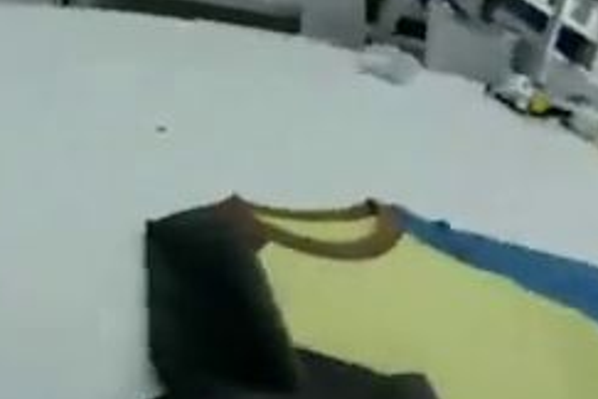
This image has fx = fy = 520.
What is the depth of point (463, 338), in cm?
29.1
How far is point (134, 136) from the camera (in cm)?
42.5
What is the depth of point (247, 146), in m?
0.468
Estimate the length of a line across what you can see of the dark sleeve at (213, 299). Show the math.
Real span ≈ 5.9 cm
Edges: (149, 302), (275, 298)
Span in pixels = √((275 - 149)² + (302 - 298)²) = 126 px
